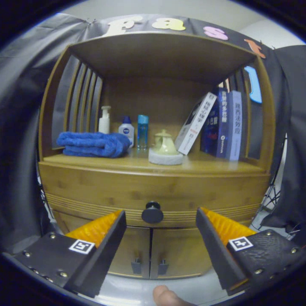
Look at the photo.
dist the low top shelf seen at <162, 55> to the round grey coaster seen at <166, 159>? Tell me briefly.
The distance is about 15.2 inches.
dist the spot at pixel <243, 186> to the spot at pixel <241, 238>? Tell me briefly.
The distance is about 9.1 inches.
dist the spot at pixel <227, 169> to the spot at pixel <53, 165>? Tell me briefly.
The distance is about 14.8 inches.
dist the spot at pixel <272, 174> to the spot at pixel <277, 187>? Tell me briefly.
The distance is about 9.9 inches.
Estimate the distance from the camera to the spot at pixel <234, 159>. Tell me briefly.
Roughly 14.9 inches from the viewpoint.
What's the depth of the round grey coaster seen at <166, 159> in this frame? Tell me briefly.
Approximately 10.9 inches.
